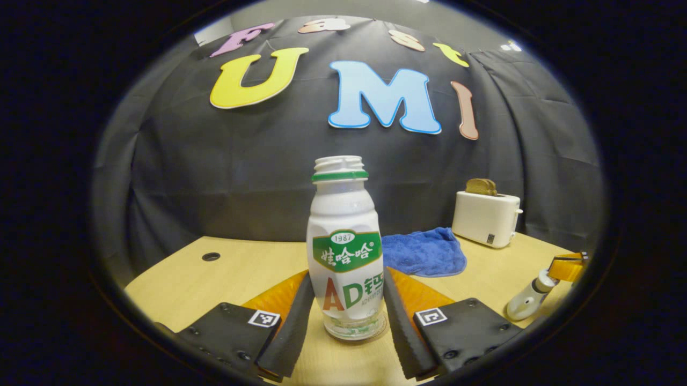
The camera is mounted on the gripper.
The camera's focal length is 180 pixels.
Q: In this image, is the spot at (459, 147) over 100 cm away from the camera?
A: Nope
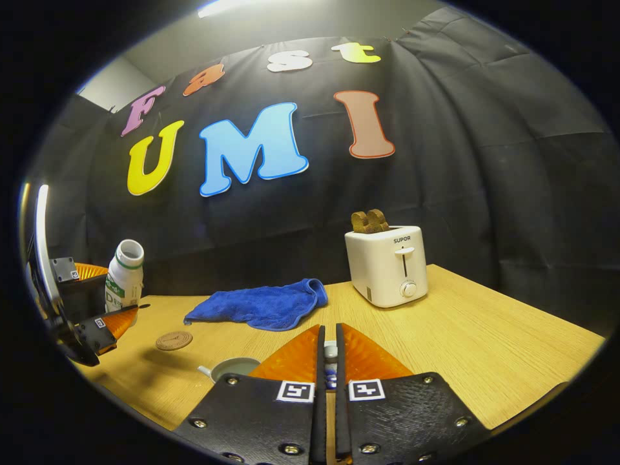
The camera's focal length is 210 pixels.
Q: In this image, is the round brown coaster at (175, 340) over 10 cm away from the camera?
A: Yep
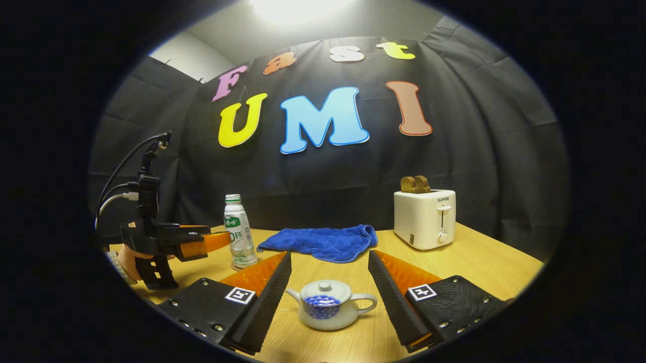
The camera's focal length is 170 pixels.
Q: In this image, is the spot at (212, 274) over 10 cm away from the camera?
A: Yep
